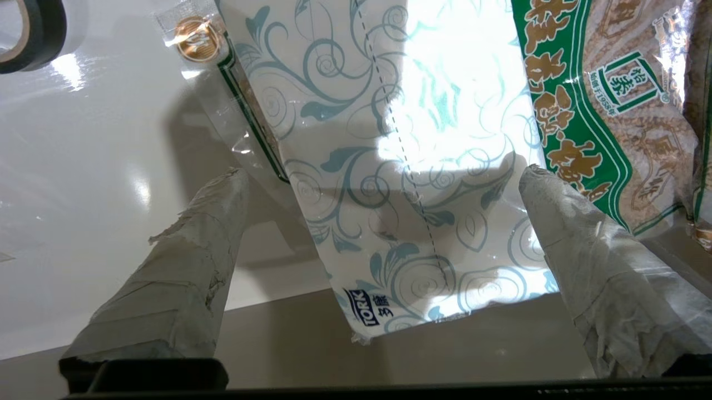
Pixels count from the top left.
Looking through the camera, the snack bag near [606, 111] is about 7.3 in away.
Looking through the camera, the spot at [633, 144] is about 7.3 in away.
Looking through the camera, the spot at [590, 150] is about 7.3 in away.
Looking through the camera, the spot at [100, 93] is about 7.9 in away.
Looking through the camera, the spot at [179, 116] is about 8.5 in away.
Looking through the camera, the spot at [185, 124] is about 8.6 in away.
